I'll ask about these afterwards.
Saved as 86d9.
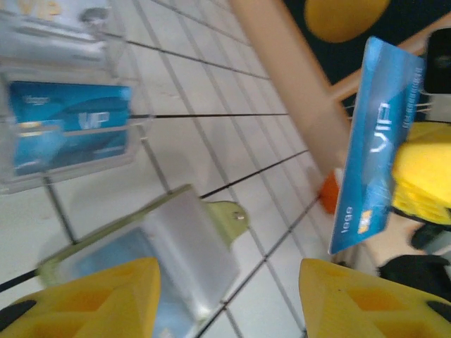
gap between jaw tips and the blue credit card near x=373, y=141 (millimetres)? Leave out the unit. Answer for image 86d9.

80

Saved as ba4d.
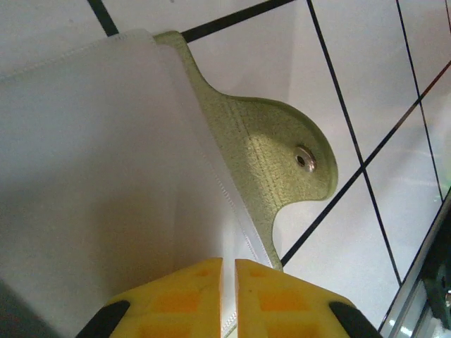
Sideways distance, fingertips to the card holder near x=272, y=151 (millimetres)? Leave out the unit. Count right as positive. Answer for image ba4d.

17

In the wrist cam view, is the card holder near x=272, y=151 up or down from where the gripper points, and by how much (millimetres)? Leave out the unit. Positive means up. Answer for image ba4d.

31

